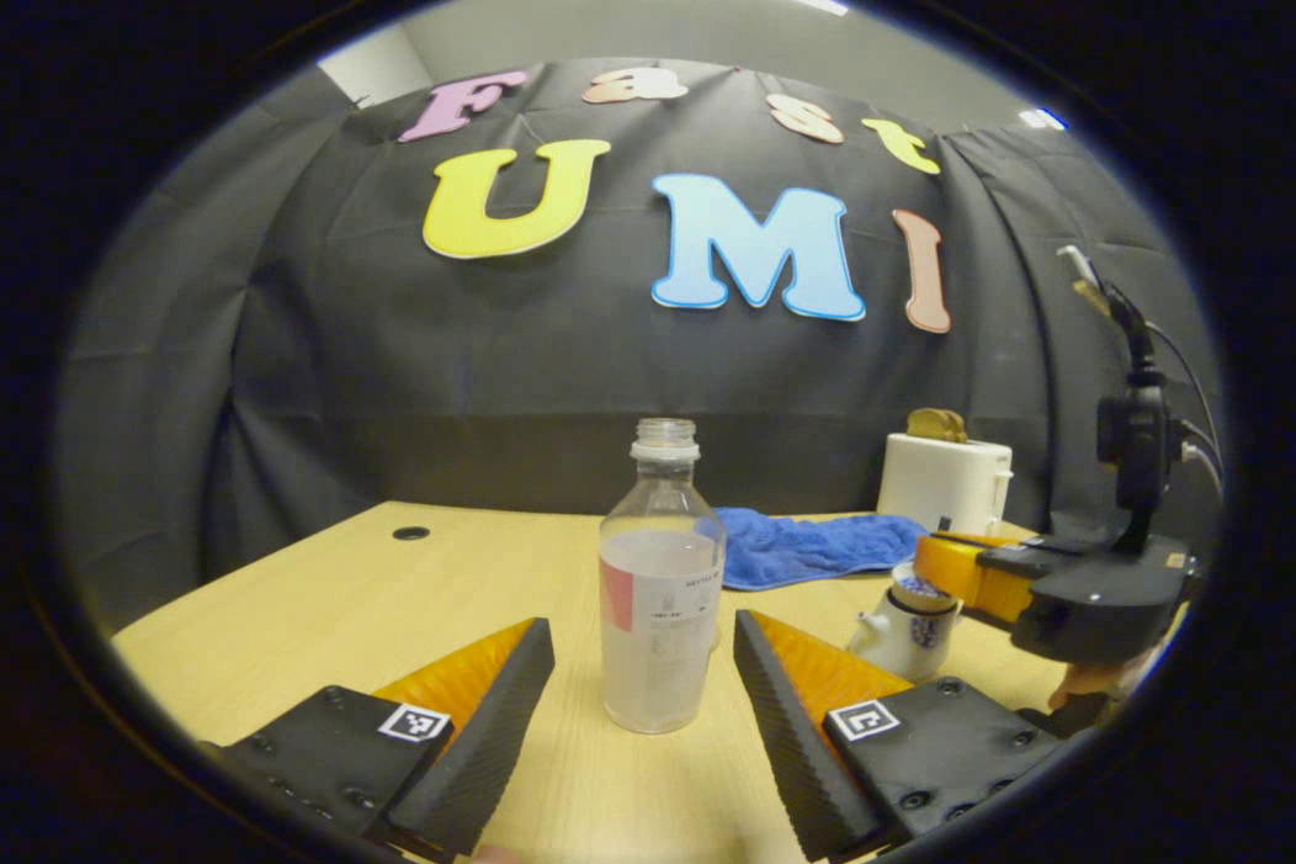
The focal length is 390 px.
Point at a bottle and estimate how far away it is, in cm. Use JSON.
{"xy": [660, 531], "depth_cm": 15.9}
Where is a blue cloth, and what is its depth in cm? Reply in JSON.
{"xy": [781, 550], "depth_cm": 44.7}
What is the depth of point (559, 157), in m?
0.56
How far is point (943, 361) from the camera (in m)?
0.64
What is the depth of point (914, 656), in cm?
19.0
